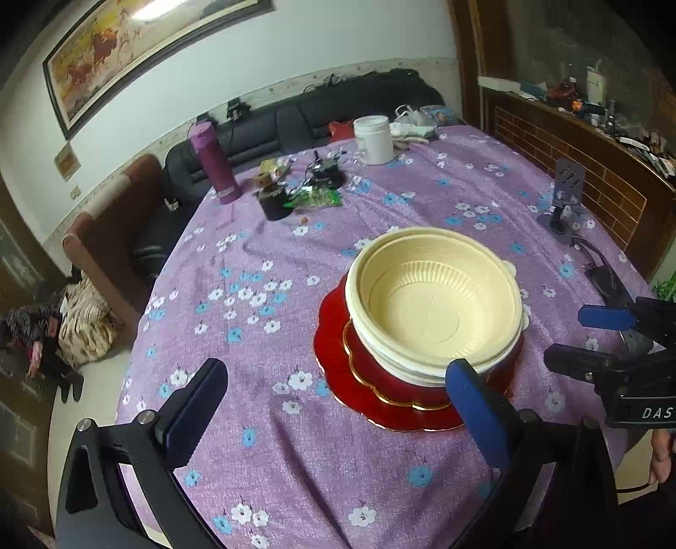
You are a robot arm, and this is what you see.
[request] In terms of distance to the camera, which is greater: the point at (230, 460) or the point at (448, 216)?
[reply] The point at (448, 216).
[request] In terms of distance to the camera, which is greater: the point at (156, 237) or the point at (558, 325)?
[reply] The point at (156, 237).
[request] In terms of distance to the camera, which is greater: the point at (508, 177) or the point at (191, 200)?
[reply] The point at (191, 200).
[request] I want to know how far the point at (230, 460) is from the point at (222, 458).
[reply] 12 millimetres.
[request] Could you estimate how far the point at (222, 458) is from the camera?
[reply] 208 millimetres.
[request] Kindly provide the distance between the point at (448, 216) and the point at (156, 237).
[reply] 1409 millimetres.
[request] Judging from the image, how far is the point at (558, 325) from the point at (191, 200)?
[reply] 1800 millimetres.
